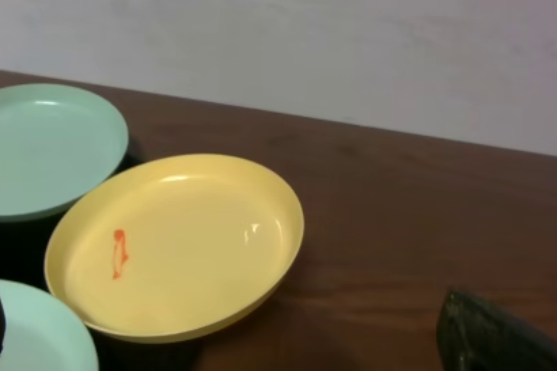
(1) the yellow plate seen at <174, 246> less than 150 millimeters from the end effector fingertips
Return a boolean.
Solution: false
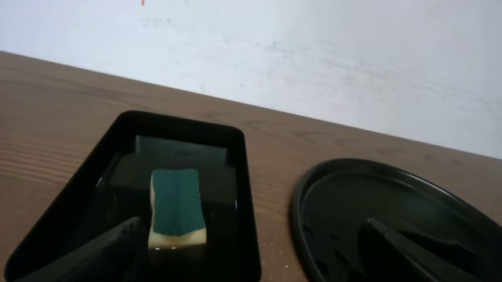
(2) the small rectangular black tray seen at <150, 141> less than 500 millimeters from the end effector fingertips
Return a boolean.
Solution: true
